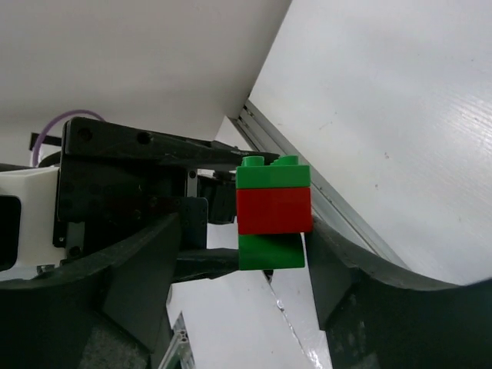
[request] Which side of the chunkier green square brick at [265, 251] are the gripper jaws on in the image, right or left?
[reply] left
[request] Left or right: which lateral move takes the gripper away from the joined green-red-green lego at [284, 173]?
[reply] left
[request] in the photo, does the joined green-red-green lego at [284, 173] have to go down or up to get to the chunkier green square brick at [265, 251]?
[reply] down
